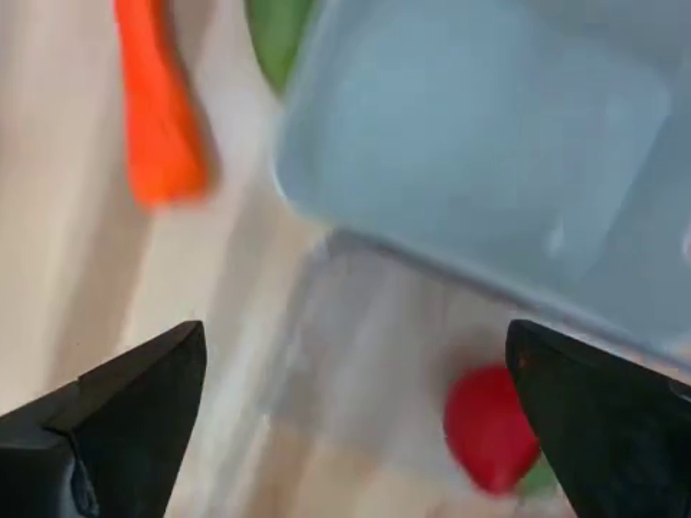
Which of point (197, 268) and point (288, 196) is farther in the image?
point (197, 268)

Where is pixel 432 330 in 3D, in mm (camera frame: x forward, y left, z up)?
(277, -50, -42)

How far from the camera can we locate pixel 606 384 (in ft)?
0.256

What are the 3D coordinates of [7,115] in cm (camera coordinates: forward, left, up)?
(23.4, 17.9, 7.6)

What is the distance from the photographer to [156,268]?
0.842ft

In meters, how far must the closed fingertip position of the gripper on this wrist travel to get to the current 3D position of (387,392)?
0.185

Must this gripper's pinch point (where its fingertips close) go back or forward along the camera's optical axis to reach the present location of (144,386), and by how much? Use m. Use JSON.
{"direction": "back", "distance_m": 0.035}

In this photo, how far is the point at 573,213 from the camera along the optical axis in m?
0.269

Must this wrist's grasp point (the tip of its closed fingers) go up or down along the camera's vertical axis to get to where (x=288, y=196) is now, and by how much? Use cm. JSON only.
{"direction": "up", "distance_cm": 4.4}

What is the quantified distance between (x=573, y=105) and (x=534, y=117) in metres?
0.021

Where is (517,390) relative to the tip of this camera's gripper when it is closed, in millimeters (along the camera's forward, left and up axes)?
(-4, -35, -9)

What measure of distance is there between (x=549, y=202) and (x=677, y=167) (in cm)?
5.9

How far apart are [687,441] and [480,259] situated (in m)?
0.209

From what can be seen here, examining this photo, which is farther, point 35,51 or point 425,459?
point 425,459

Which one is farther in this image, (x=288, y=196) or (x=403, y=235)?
(x=403, y=235)

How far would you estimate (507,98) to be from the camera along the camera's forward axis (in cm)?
25.3

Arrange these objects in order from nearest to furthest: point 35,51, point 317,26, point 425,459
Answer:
1. point 317,26
2. point 35,51
3. point 425,459

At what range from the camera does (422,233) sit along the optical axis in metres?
0.264

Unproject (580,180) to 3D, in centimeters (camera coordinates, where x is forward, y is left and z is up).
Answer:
(26.5, -12.9, 4.3)

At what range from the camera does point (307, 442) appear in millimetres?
286

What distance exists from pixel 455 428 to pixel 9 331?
0.259 metres

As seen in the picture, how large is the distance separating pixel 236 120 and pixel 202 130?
19 mm

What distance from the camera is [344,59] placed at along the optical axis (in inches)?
9.40

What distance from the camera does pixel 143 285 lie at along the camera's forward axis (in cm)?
25.8

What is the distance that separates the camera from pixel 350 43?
0.777 feet

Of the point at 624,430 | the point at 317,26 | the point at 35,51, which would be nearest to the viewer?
the point at 624,430
